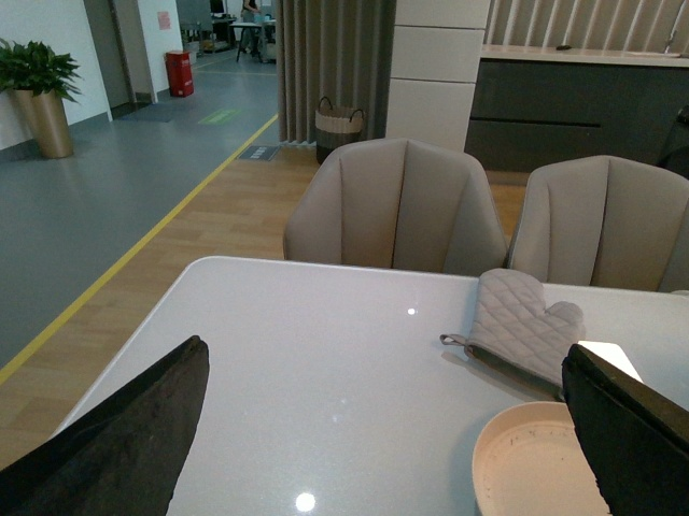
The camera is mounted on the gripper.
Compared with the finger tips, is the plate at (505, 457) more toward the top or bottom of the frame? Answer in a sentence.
The plate at (505, 457) is nearer the bottom of the frame than the finger tips.
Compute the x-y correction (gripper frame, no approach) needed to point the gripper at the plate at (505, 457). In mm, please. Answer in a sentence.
To line the gripper up with the plate at (505, 457) in its own frame, it should move 164 millimetres to the right and 337 millimetres down.
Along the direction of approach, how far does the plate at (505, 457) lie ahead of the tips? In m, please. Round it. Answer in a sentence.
Ignoring sideways offset, the plate at (505, 457) is ahead of the fingertips along the approach axis by 0.21 metres.
